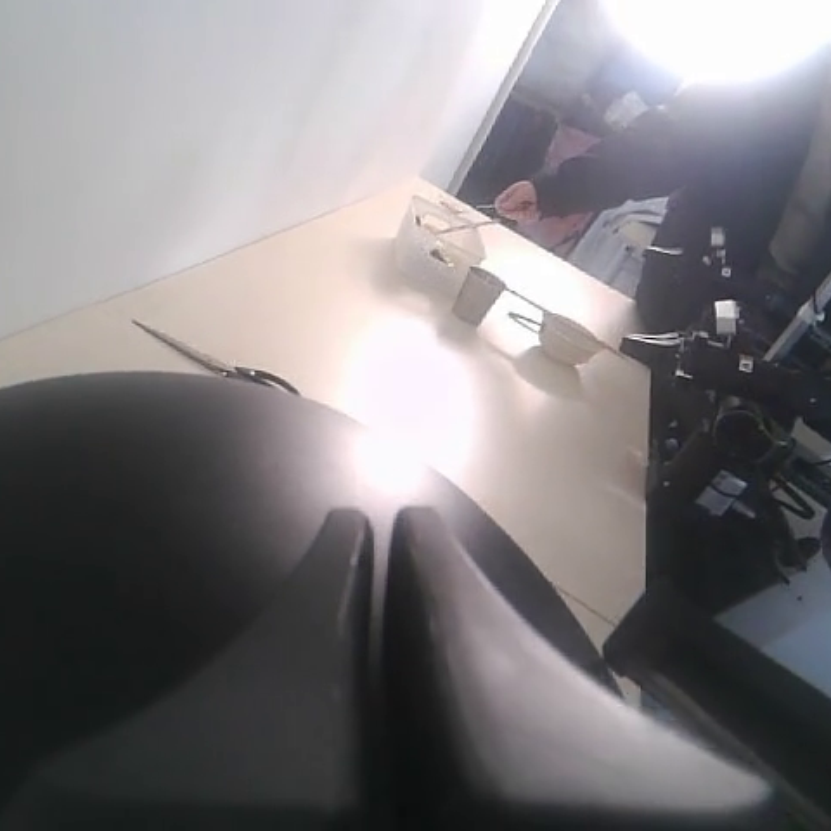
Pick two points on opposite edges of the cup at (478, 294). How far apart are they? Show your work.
Actual span ~ 7.8 cm
Endpoints: (466, 320), (490, 272)
Span in the image = sqrt((490 - 466)**2 + (320 - 272)**2) = 54 px
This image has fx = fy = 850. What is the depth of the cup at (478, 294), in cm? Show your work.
Depth = focal length * actual span / span in the image = 850 * 7.8 / 54 = 122.8 cm
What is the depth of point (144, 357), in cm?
78.5
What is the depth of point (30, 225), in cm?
65.1
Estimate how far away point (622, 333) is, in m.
1.566
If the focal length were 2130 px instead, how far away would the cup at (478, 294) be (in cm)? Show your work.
Depth = focal length * actual span / span in the image = 2130 * 7.8 / 54 = 307.7 cm
